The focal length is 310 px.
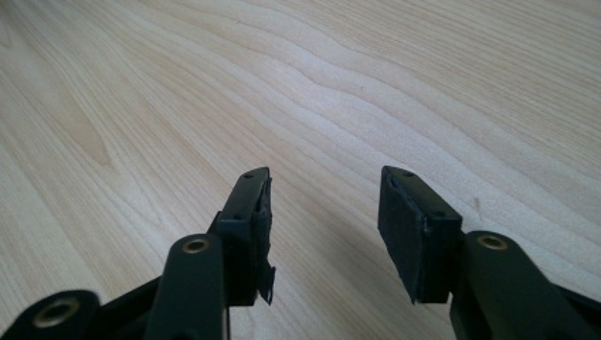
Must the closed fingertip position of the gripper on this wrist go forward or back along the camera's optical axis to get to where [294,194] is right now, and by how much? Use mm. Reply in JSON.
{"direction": "forward", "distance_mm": 34}

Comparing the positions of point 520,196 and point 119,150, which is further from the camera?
point 119,150

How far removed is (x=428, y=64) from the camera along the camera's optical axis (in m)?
0.159

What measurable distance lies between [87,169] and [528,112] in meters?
0.227

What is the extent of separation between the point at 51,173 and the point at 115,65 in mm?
74

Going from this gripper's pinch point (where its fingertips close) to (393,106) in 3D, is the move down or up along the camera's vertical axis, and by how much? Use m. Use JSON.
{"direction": "up", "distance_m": 0.040}

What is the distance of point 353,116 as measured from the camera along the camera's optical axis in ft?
0.510

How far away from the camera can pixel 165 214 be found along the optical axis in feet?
0.500

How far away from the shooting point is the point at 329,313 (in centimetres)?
12.7

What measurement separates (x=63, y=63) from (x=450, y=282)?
25.0cm

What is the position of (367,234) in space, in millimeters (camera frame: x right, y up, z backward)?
(30, -28, -136)

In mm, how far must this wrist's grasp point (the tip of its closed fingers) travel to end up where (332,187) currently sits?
33

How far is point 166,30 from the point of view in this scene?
0.640 feet

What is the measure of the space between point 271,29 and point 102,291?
0.540 feet

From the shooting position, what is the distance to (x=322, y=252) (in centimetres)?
13.6

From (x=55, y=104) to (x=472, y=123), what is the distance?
9.36 inches

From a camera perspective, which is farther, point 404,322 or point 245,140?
point 245,140

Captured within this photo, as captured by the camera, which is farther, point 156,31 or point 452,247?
point 156,31

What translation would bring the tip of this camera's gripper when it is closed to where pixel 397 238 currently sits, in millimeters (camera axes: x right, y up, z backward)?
(18, -11, 27)

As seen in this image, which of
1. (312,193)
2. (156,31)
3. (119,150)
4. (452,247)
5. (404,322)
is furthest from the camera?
(156,31)

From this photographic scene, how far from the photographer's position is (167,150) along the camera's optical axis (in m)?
0.165

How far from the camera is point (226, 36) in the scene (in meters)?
0.186

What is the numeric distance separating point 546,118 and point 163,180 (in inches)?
7.37

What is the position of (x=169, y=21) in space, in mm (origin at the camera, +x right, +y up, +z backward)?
(-84, 96, -197)

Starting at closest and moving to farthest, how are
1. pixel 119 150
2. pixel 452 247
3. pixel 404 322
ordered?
pixel 452 247 → pixel 404 322 → pixel 119 150

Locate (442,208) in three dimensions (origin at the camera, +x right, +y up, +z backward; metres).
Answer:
(0.034, -0.009, -0.073)

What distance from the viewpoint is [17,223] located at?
0.164 meters
